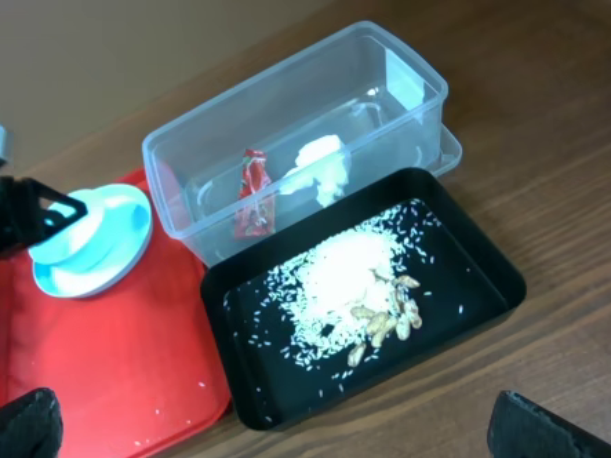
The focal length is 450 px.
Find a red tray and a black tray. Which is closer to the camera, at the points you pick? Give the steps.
Red tray: pixel (117, 349), depth ≈ 50.8 cm
Black tray: pixel (469, 276), depth ≈ 42.1 cm
Compare the depths: 42.1 < 50.8
Closer: black tray
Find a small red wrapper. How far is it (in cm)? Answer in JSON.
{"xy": [255, 218], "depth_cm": 46.0}
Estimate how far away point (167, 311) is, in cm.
51.4
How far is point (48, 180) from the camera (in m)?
0.754
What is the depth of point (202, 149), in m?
0.576
